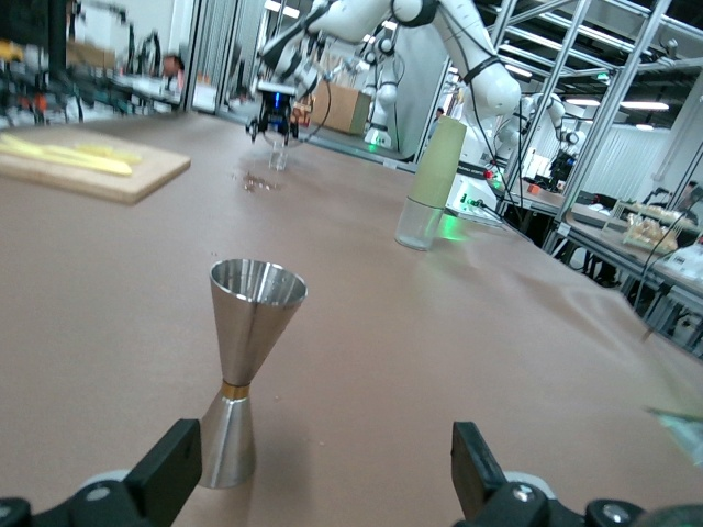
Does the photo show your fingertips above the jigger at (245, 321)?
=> no
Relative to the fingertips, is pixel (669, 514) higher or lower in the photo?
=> lower
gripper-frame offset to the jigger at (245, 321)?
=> left 0.040 metres, up 0.035 metres and forward 0.034 metres
